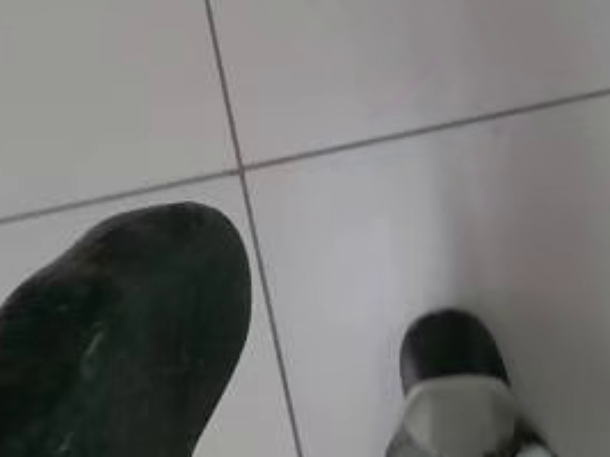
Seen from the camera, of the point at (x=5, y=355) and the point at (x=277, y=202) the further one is the point at (x=277, y=202).
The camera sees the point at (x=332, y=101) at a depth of 637 mm.
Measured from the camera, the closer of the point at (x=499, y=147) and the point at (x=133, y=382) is the point at (x=133, y=382).
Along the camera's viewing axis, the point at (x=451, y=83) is 623 mm out.
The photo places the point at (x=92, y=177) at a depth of 663 mm.
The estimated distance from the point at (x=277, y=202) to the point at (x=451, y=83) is 142 mm.
